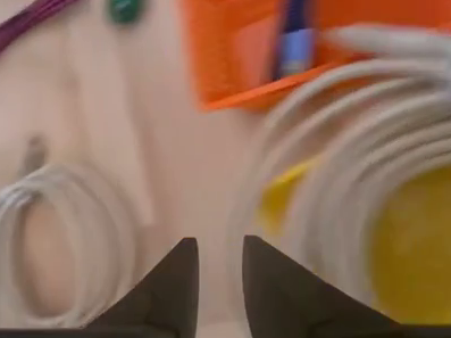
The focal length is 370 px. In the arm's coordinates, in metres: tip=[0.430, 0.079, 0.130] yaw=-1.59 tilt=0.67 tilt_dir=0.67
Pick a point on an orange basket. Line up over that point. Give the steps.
Orange basket: pixel (233, 11)
Where the gripper would land: (301, 247)
Gap right in the image ≈ -0.038 m
Gap up in the image ≈ 0.163 m
Image right, in the arm's axes = (cos(yaw), sin(yaw)) = (cos(-1.59), sin(-1.59)) = (-0.019, -1.000)
Image up, in the arm's axes = (-sin(yaw), cos(yaw)) = (1.000, -0.019)
Move = gap right × image right + gap up × image up = -0.038 × (-0.019, -1.000) + 0.163 × (1.000, -0.019) = (0.164, 0.035) m
Target = tip + move = (0.430, 0.079) + (0.164, 0.035) = (0.594, 0.114) m
Length of the move = √(0.164² + 0.035²) = 0.168 m
Already lined up (within 0.02 m)? 0.168 ≥ 0.02, so no
